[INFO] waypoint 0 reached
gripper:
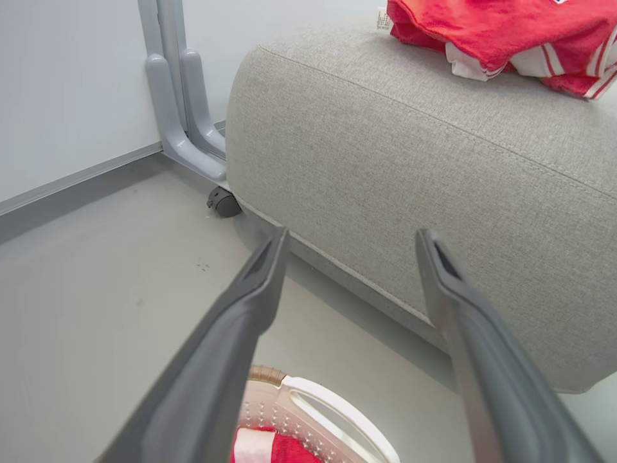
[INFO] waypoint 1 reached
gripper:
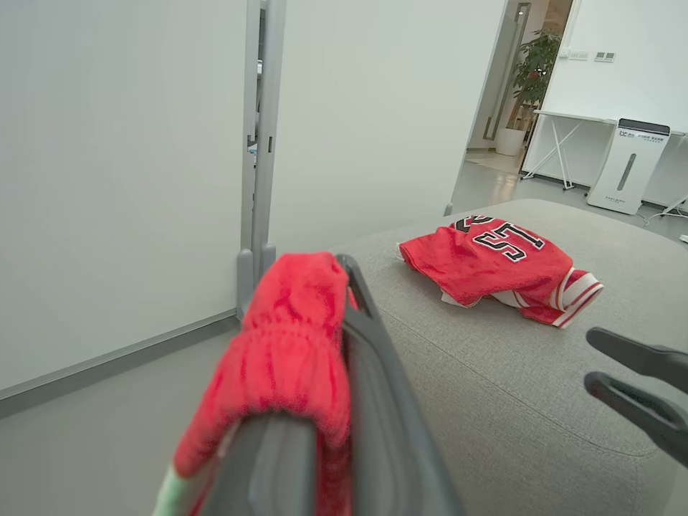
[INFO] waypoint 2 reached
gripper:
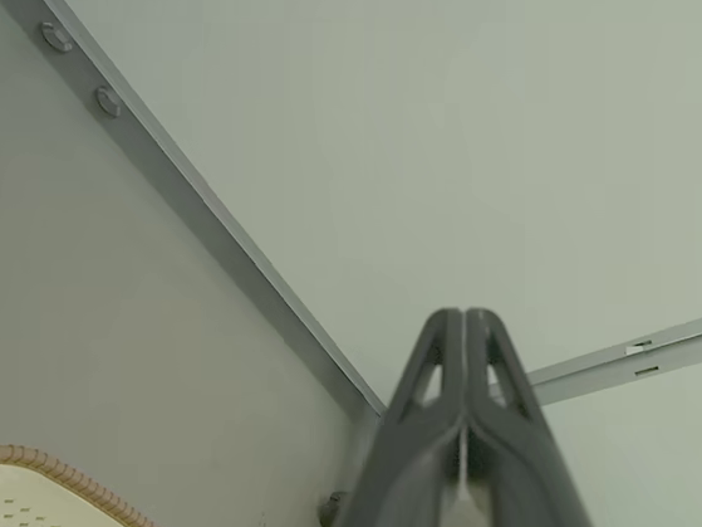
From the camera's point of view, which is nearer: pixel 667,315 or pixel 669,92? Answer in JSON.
{"answer": "pixel 669,92"}

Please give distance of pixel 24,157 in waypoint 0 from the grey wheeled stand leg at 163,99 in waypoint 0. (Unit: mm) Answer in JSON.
{"answer_mm": 215}

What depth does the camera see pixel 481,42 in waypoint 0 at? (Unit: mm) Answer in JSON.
{"answer_mm": 255}

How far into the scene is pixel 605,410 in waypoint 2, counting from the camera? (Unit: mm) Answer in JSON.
{"answer_mm": 863}

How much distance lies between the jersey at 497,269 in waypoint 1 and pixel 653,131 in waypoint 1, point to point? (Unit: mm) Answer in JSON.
{"answer_mm": 2902}

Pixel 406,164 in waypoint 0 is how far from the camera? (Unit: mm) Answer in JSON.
{"answer_mm": 278}

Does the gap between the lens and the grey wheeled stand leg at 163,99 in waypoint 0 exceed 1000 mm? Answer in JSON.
{"answer": false}

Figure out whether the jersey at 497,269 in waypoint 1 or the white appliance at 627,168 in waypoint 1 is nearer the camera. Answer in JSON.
{"answer": "jersey"}

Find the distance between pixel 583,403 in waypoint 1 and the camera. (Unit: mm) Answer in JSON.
{"answer_mm": 368}

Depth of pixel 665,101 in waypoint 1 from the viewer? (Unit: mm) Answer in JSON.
{"answer_mm": 2565}

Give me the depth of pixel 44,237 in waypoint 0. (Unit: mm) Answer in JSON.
{"answer_mm": 513}

